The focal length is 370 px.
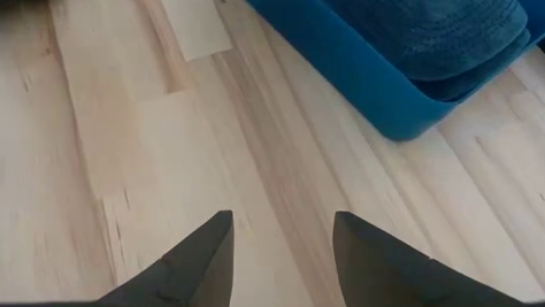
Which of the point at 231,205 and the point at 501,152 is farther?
the point at 501,152

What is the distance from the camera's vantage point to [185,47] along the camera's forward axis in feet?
1.020

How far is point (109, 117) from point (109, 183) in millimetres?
54

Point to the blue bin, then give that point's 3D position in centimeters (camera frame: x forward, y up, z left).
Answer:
[347,58], at (26.5, 6.7, -5.2)

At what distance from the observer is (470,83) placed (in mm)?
268

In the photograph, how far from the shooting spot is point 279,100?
0.295 m

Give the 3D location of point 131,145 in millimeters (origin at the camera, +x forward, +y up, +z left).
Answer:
(268, 6, 104)

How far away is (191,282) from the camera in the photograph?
0.062 meters

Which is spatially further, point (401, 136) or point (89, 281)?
point (401, 136)

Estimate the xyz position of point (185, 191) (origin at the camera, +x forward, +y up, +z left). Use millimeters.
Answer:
(256, -27, 61)

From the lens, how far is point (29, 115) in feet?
0.889

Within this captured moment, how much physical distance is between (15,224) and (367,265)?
246 mm

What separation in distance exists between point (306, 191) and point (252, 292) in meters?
0.078

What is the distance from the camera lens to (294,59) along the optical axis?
0.314m

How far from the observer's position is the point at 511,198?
0.905 ft

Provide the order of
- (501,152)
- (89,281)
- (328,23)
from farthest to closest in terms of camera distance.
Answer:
(501,152) → (328,23) → (89,281)

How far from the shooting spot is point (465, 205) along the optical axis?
270 mm

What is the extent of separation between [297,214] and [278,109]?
85 mm
